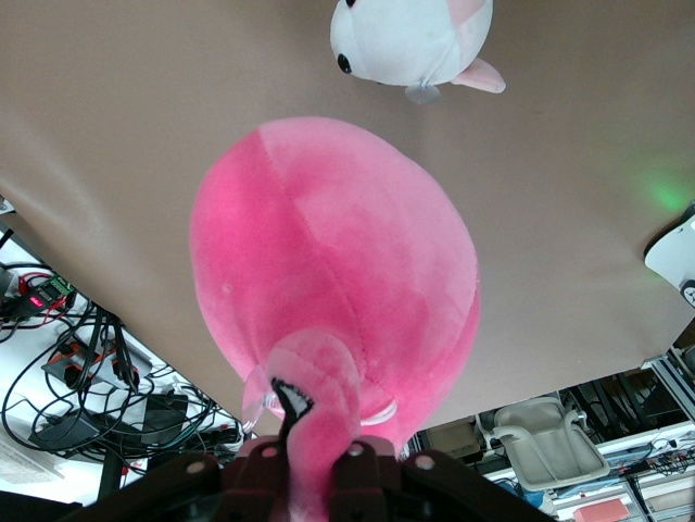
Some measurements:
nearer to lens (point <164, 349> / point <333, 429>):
point <333, 429>
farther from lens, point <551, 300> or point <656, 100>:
point <551, 300>
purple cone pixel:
Not in frame
